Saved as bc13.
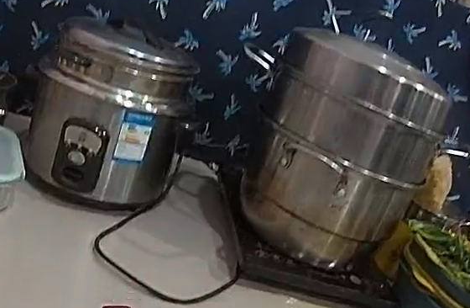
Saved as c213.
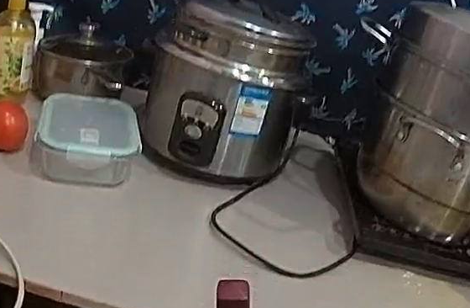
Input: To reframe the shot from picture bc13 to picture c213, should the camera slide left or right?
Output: left
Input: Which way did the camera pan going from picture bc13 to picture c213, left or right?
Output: left
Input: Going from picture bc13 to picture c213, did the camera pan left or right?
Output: left
